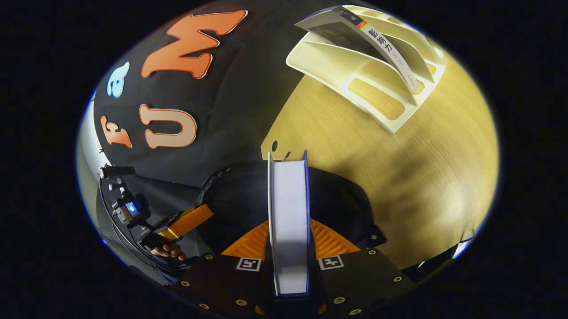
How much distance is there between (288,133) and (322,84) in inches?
9.99

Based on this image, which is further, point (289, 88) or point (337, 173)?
point (289, 88)

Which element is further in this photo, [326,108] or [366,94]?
[326,108]

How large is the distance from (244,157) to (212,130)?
290 mm

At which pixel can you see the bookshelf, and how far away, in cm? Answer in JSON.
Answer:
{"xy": [368, 84], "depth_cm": 25.6}

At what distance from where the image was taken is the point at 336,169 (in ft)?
1.117

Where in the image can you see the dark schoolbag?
(341, 204)

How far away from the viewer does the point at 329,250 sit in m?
0.079

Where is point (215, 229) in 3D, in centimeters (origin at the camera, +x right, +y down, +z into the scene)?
(-11.0, 11.9, 18.9)

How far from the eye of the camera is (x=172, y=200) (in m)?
0.602

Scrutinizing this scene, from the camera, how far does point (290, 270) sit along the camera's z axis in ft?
0.319

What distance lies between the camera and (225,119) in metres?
0.566

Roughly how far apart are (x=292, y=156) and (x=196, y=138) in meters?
0.468

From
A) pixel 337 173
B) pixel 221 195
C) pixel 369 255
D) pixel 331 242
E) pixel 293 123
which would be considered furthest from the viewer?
pixel 293 123

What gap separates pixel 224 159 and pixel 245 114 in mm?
350

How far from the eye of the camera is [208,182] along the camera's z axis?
17.5 cm

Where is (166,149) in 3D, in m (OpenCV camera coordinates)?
(-0.607, -0.081, 0.546)

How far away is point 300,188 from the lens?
4.86 inches

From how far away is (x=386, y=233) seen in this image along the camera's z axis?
19.6 cm
